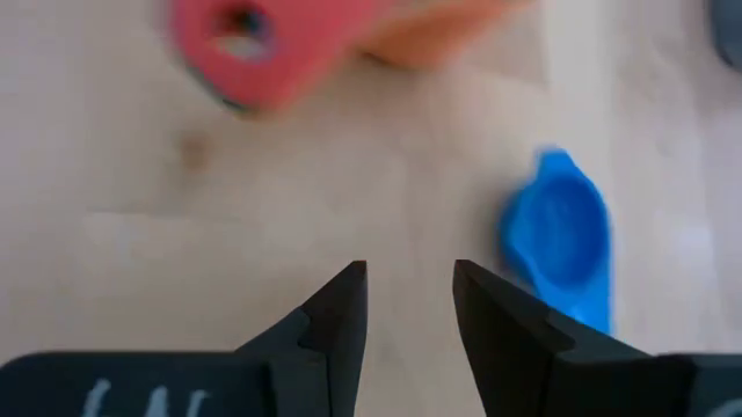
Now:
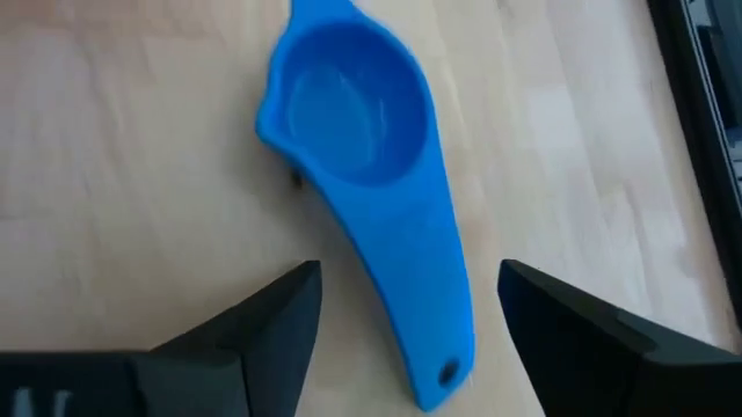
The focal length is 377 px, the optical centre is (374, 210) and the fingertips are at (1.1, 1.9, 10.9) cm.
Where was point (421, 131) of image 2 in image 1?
[600, 251]
